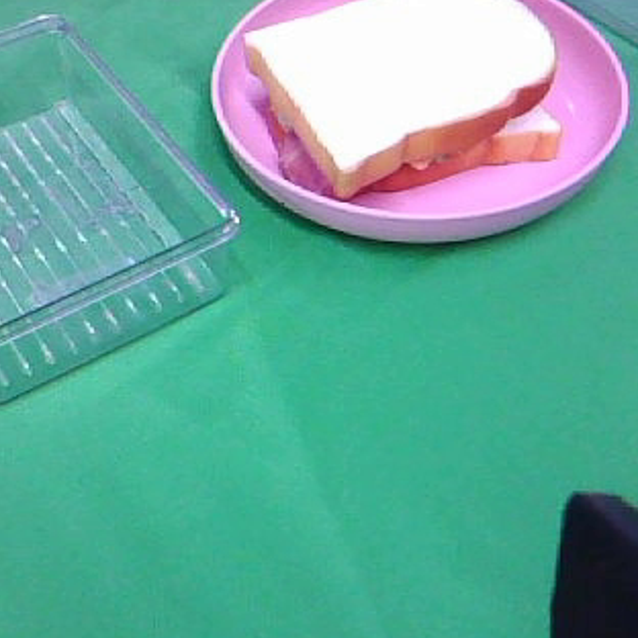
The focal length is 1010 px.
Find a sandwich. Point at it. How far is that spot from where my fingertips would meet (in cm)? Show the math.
Where the fingertips would meet: pixel (240, 570), depth ≈ 12.1 cm
Sandwich: pixel (407, 82), depth ≈ 49.1 cm
Forward = object depth - fingertip depth = 49.1 - 12.1 = 37.0 cm
Right of the fingertips ≈ 8.1 cm
Down from the fingertips ≈ -14.0 cm
Total distance = sqrt(forward^2 + right^2 + down^2) = sqrt(37.0^2 + 8.1^2 + (-14.0)^2) = 40.4 cm
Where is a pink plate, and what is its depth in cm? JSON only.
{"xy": [583, 113], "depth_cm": 52.5}
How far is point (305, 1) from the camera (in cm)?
57.6
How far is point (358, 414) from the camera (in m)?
0.426
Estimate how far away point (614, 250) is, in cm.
48.1
